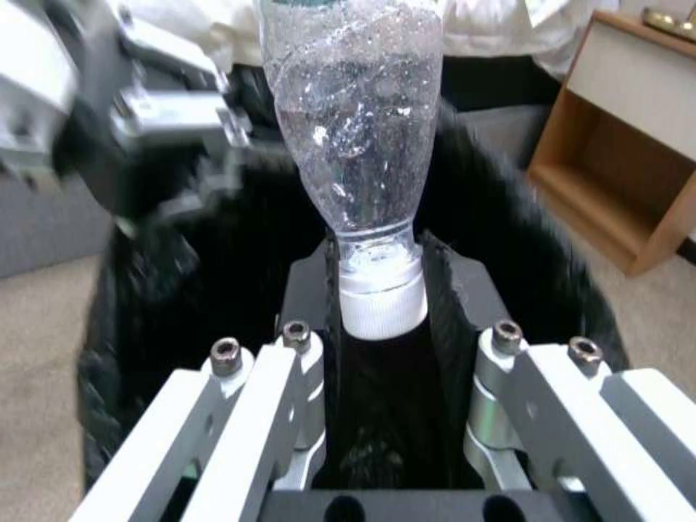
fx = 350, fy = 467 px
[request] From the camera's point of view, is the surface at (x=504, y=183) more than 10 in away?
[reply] No
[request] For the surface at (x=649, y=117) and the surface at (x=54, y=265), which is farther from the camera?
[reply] The surface at (x=649, y=117), it's more distant.
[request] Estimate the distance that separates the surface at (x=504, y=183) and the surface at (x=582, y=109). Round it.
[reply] Best guess: 50 in.
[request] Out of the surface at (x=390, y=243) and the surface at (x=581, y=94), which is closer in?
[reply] The nearer one is the surface at (x=390, y=243).
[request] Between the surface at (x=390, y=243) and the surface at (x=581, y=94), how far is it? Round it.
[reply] My estimate is 48 in.
